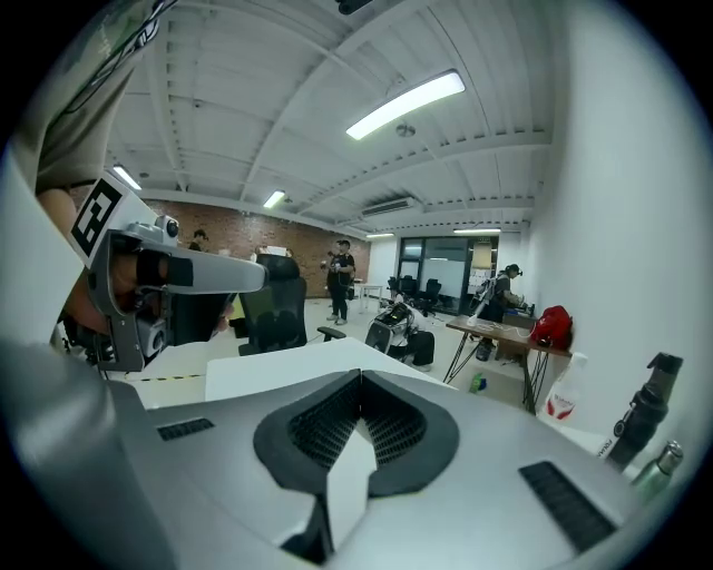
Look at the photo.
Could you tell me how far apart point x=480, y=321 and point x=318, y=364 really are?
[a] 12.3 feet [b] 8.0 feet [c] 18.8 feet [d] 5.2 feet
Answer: d
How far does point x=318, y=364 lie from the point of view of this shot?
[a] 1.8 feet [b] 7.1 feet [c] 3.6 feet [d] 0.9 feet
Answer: a
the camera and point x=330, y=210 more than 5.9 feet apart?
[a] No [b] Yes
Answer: b
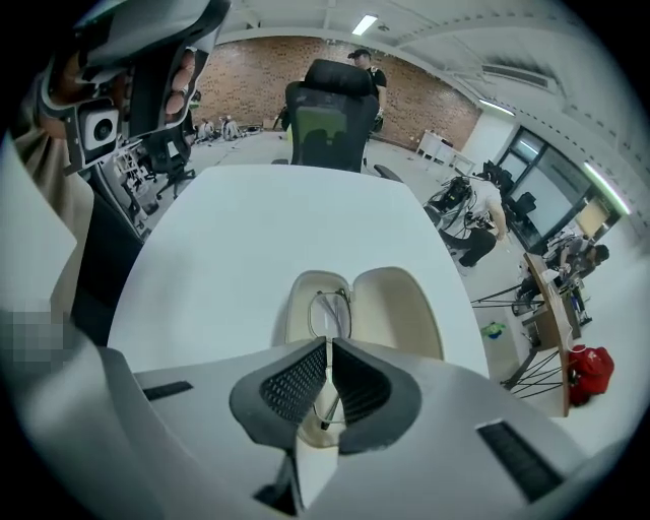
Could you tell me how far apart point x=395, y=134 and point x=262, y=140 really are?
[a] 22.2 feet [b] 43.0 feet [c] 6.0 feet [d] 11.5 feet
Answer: d
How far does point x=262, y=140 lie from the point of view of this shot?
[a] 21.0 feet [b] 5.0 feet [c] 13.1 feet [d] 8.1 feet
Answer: d
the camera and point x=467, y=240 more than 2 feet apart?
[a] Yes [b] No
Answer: a
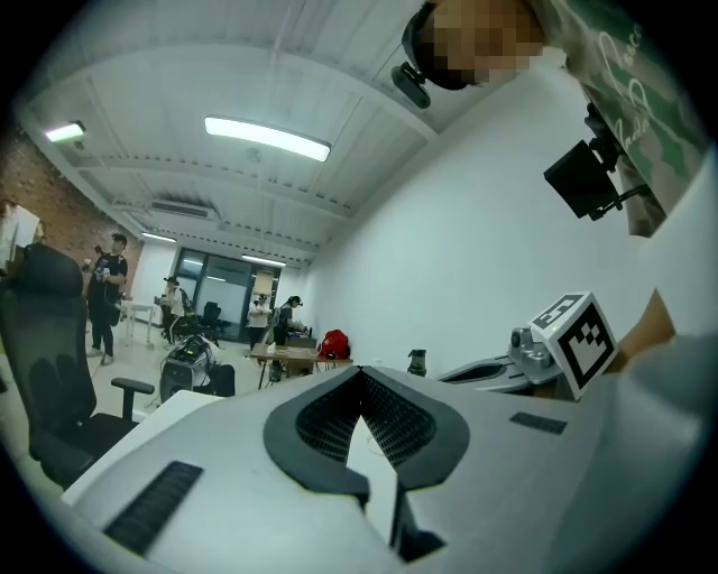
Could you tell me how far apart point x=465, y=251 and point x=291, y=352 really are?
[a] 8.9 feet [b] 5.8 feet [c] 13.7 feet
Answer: b
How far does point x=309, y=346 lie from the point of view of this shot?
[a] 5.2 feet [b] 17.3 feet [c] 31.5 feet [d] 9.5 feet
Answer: d
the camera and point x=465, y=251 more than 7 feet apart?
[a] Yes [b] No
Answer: b
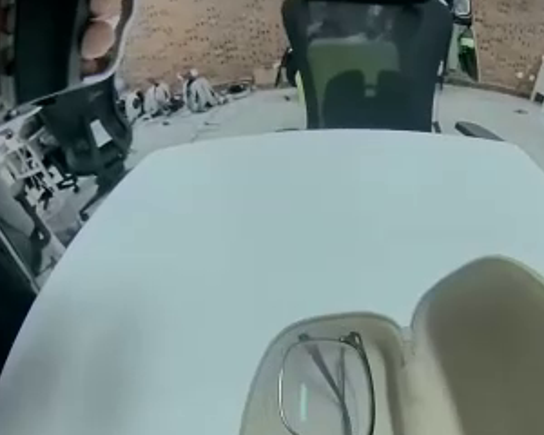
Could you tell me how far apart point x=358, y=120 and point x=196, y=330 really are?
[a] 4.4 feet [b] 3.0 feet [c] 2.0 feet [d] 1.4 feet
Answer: b
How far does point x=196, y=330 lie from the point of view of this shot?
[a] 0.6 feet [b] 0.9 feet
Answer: a
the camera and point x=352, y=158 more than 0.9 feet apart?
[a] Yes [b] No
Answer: a
